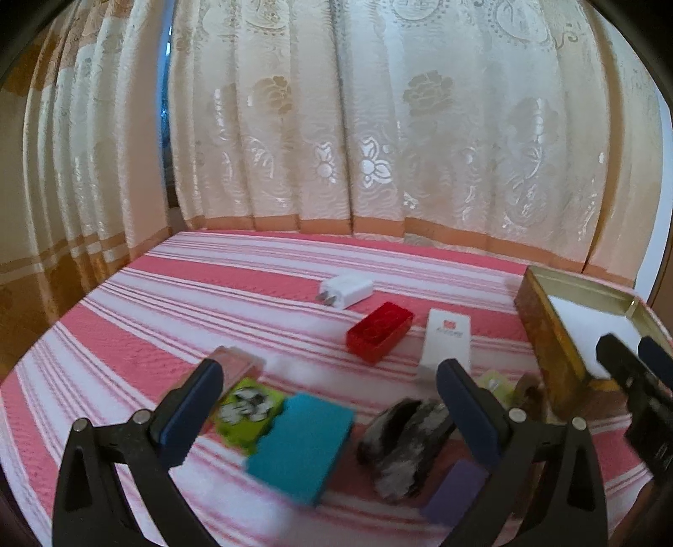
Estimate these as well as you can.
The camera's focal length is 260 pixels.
Less than 20 cm between the lens and the surface at (266, 489)? Yes or no?

Yes.

Who's farther from the camera here, the surface at (464, 301) or the surface at (450, 331)?

The surface at (464, 301).

What's the depth to the surface at (250, 164)?

40.7 cm.

Depth of the surface at (135, 362) from the viewer?

19.1 cm.

Distance of the surface at (276, 88) from the lens?

33.1 cm.

In this picture, how far from the camera is the surface at (446, 168)?

34.6 cm.

